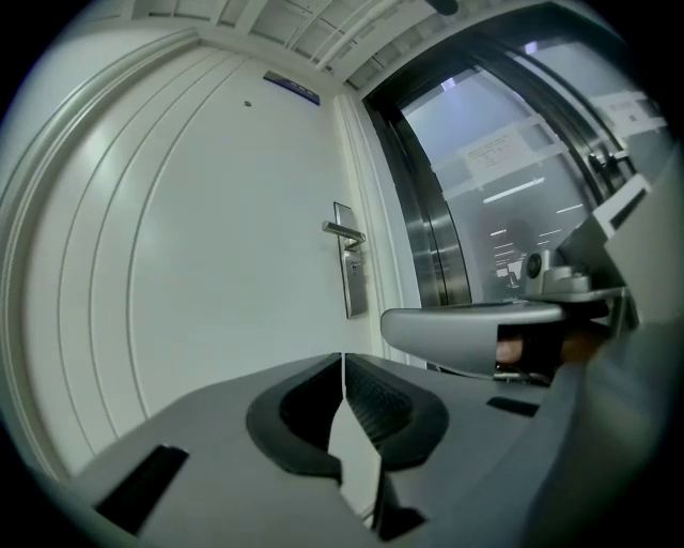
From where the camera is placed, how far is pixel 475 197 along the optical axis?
54.3 cm

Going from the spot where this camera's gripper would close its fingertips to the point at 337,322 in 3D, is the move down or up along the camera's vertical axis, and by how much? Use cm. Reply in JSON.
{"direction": "down", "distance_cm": 6.0}

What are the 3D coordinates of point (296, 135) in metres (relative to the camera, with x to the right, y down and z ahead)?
(-0.146, -0.439, 0.408)

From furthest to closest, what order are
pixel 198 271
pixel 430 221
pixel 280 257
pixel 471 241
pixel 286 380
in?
1. pixel 430 221
2. pixel 471 241
3. pixel 280 257
4. pixel 198 271
5. pixel 286 380

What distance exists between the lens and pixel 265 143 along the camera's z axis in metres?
0.327

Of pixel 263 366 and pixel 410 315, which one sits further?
pixel 263 366

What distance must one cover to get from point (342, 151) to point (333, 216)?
13.50 inches

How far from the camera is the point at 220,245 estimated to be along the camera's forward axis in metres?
0.235

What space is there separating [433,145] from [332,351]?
1.060 meters

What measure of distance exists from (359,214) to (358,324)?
331 millimetres

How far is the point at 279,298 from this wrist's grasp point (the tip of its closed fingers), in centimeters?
21.9

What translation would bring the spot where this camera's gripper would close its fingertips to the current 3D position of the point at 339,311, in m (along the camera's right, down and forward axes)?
(-0.016, 0.038, 0.268)

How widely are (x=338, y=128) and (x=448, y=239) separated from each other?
700mm

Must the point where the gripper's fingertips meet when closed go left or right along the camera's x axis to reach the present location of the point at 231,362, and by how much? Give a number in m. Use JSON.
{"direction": "left", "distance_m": 0.184}

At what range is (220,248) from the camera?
0.234 meters

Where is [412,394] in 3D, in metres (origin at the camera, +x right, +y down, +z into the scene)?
(0.029, 0.050, 0.055)

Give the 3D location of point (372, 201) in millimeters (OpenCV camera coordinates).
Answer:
(101, -244, 512)

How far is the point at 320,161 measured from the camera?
45.1cm

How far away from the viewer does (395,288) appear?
1.543ft

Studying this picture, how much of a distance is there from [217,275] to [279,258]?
0.119 m

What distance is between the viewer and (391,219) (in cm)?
59.1

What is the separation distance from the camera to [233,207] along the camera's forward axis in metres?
0.259

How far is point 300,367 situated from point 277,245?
0.273 metres

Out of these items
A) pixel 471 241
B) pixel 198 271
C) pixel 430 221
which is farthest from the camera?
pixel 430 221

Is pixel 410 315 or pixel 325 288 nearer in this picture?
pixel 410 315

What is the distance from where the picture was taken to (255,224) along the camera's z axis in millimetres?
285

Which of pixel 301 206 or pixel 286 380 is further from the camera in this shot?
pixel 301 206
